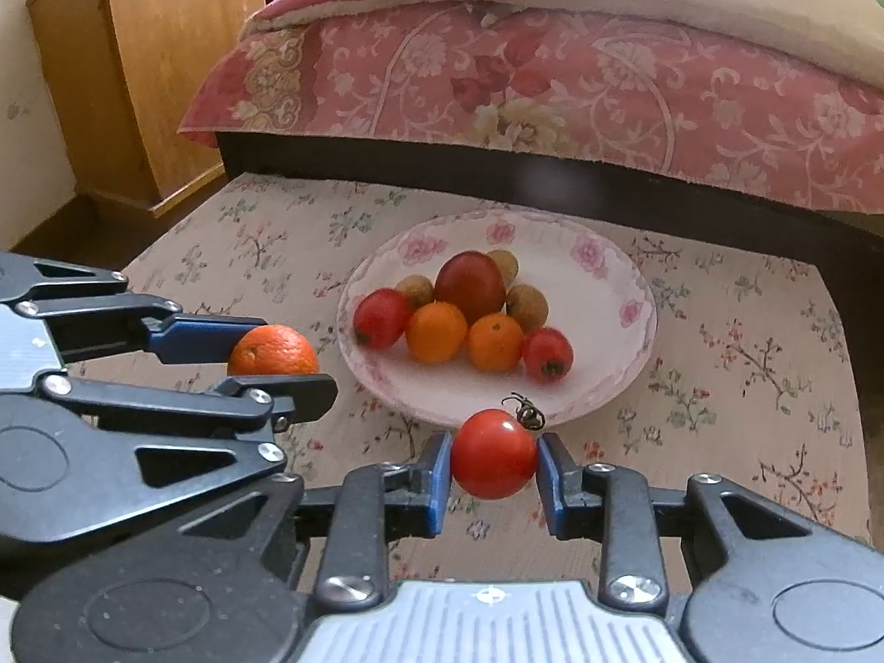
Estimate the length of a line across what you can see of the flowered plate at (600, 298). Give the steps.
Real size ≈ 17.8 cm
Edges: (337, 320), (656, 316)
Apparent size = √((656 − 337)² + (320 − 316)²) = 319 px
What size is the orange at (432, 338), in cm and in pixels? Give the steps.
Real size ≈ 3.5 cm
Edges: (422, 362), (448, 303)
Apparent size = √((448 − 422)² + (362 − 303)²) = 64 px
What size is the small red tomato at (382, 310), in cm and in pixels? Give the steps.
Real size ≈ 3.5 cm
Edges: (368, 348), (392, 288)
Apparent size = √((392 − 368)² + (348 − 288)²) = 65 px
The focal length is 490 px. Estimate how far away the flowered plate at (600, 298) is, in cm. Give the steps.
Distance = focal length × real size ÷ apparent size = 490 × 17.8 ÷ 319 = 27.3 cm
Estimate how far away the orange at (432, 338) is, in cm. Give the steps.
Distance = focal length × real size ÷ apparent size = 490 × 3.5 ÷ 64 = 26.8 cm
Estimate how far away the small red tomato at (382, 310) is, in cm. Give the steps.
Distance = focal length × real size ÷ apparent size = 490 × 3.5 ÷ 65 = 26.4 cm
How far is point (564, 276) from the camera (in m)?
0.322
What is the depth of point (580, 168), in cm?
35.8
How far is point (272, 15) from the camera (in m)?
0.389
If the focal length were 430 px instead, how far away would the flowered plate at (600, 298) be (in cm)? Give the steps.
Distance = focal length × real size ÷ apparent size = 430 × 17.8 ÷ 319 = 24.0 cm
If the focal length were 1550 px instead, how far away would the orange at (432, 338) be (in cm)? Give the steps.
Distance = focal length × real size ÷ apparent size = 1550 × 3.5 ÷ 64 = 84.8 cm
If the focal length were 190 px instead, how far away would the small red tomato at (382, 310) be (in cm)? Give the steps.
Distance = focal length × real size ÷ apparent size = 190 × 3.5 ÷ 65 = 10.2 cm
